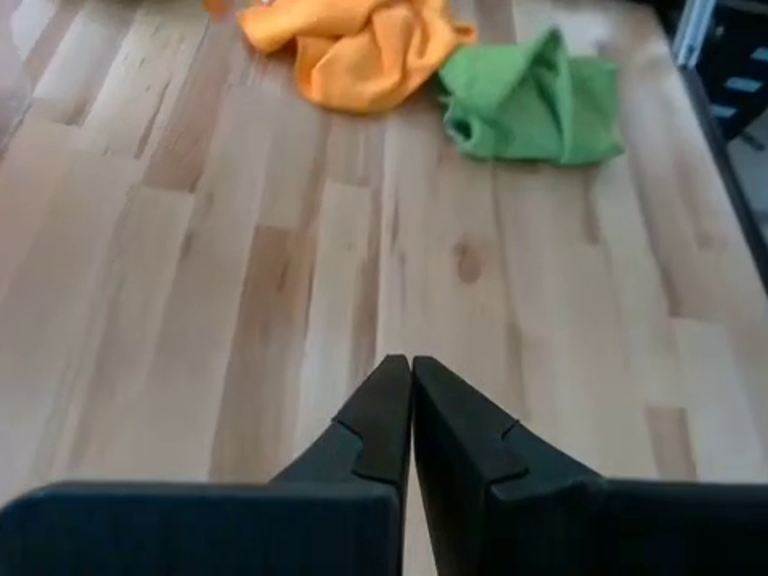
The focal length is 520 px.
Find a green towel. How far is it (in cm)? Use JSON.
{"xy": [532, 101], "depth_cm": 42.3}
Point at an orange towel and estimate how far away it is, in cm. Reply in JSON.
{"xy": [375, 45], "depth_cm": 43.0}
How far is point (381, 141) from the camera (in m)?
0.419
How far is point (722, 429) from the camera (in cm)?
34.4
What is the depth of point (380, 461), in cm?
6.3
